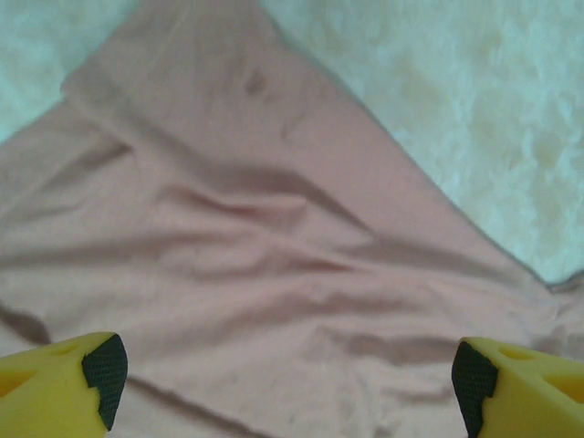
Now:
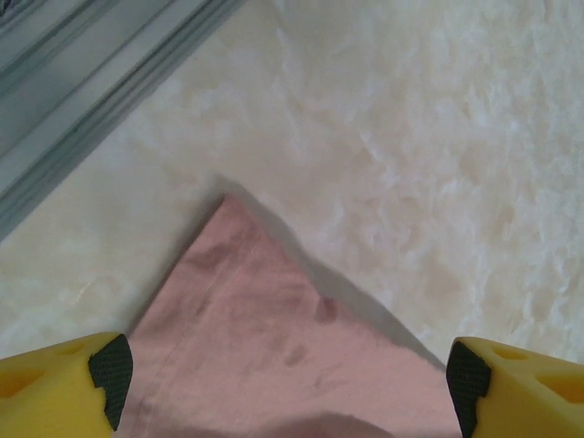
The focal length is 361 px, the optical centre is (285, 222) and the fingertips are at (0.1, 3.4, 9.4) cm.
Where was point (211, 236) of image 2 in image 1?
out of view
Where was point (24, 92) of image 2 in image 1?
out of view
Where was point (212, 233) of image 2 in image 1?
out of view
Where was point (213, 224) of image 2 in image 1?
out of view
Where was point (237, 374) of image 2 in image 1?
[204, 94]
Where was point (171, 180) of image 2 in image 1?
out of view
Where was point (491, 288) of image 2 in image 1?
[479, 112]
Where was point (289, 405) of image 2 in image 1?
[257, 149]
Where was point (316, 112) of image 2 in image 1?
out of view
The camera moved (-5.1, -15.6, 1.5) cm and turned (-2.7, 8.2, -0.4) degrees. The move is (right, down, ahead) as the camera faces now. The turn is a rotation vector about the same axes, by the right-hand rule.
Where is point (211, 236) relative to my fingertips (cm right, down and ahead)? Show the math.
Match in image 1: out of view, so can't triangulate
Depth by eye ~ 17.0 cm
Right of the camera = (x - centre x) * depth / focal length = (211 - 285) * 17.0 / 361 = -3.5 cm
Down from the camera = (y - centre y) * depth / focal length = (236 - 222) * 17.0 / 361 = 0.7 cm
Offset = (right, down, depth) - fingertips = (-3.5, 0.7, 17.0) - (0.1, 3.4, 9.4) = (-3.6, -2.7, 7.6) cm
Between the fingers? no
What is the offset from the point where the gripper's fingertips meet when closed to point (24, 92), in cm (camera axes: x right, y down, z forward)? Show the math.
Match in image 1: out of view, so can't triangulate
Depth by eye ~ 13.7 cm
Right of the camera ~ -10.1 cm
Down from the camera ~ -5.0 cm
Offset = (right, down, depth) - fingertips = (-10.1, -5.0, 13.7) - (0.1, 3.4, 9.4) = (-10.2, -8.4, 4.3) cm
Between the fingers? no
